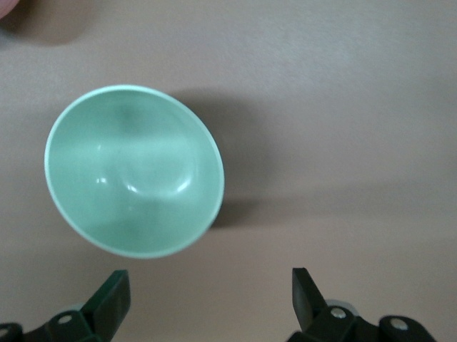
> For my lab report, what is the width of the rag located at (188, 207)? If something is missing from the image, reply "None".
None
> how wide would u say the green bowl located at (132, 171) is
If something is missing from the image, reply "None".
140 mm.
